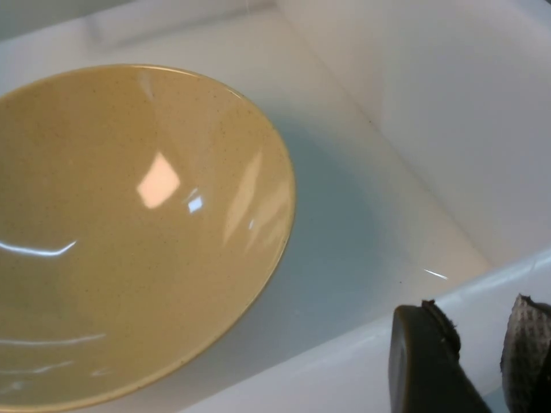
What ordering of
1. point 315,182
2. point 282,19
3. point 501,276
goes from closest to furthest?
point 501,276
point 315,182
point 282,19

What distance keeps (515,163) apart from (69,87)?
27.4cm

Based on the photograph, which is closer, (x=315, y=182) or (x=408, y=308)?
(x=408, y=308)

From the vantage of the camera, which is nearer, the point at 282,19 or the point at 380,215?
the point at 380,215

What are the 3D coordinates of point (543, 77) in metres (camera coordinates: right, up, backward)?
(0.129, 0.062, -0.251)

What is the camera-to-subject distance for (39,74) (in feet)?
1.602

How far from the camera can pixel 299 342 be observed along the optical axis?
31.4 centimetres

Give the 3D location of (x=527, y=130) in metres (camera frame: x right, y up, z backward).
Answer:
(0.130, 0.039, -0.271)

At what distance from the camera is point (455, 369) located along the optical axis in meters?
0.087

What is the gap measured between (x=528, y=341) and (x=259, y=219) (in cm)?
20.0

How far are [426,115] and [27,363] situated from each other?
281mm

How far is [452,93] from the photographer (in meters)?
0.317

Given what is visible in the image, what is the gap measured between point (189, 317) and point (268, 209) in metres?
0.080

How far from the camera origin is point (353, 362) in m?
0.155

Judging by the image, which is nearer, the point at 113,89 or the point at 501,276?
the point at 501,276

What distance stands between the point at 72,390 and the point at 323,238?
0.611 ft

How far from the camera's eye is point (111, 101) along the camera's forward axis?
345 mm

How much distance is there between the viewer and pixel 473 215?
0.338 m

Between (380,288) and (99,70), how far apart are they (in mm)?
230

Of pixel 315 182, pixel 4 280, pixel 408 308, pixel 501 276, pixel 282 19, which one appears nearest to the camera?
pixel 408 308

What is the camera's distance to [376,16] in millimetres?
365

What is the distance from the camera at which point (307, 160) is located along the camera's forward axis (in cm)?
40.2

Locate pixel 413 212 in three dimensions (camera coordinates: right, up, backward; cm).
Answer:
(9.8, -0.4, -36.7)
